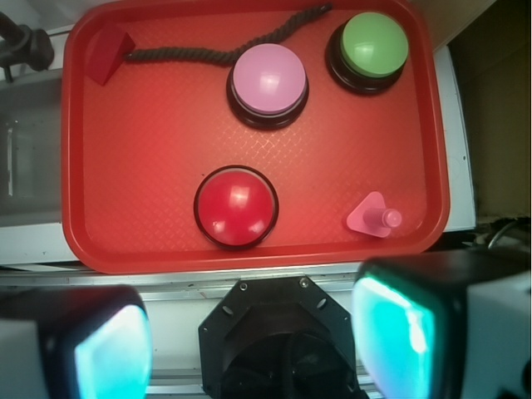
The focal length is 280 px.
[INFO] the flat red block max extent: 6 centimeters.
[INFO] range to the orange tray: 29 centimeters.
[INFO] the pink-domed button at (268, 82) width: 7 centimeters.
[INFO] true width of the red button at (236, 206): 8 centimeters.
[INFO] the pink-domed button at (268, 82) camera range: 26 centimeters.
